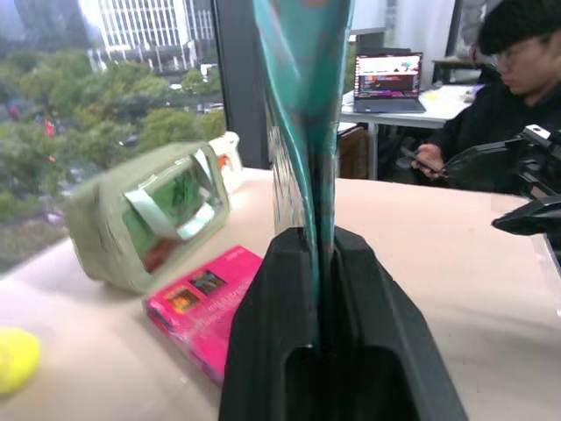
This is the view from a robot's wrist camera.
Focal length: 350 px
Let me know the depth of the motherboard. motherboard not visible
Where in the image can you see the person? (x=518, y=79)
